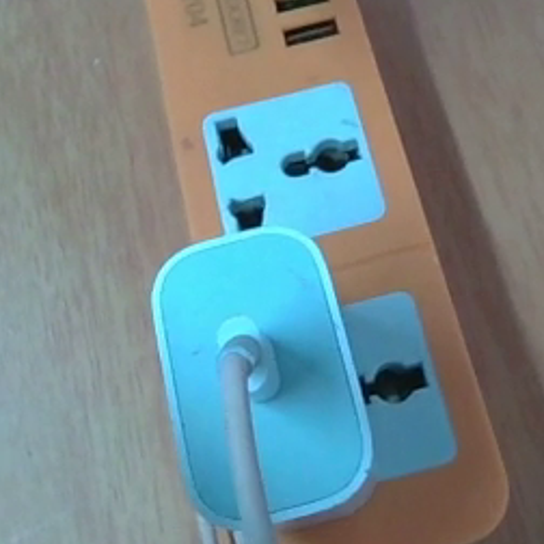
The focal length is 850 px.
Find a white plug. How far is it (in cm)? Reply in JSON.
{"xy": [249, 290], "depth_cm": 12.8}
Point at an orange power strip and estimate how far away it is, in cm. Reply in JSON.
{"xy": [255, 14], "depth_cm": 19.9}
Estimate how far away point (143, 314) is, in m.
0.20
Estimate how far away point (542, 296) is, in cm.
19.8
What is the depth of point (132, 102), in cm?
22.6
